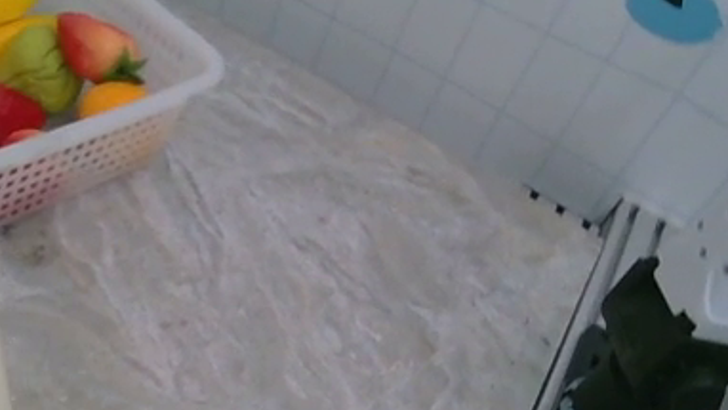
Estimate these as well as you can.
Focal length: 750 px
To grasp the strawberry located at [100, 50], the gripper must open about 6.0 cm.
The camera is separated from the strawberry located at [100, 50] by 57.4 cm.
